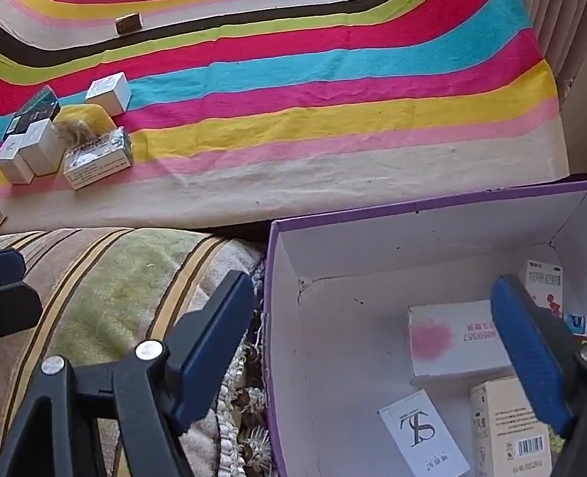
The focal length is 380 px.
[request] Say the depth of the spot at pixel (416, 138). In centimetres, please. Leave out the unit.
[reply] 31.4
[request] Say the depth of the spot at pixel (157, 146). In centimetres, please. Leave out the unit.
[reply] 34.6
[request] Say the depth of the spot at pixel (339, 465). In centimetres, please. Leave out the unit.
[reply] 27.6
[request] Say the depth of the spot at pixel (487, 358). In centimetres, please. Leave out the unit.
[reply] 27.3
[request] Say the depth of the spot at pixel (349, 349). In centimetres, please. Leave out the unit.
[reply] 32.6
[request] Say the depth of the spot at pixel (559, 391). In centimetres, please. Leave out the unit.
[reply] 6.0
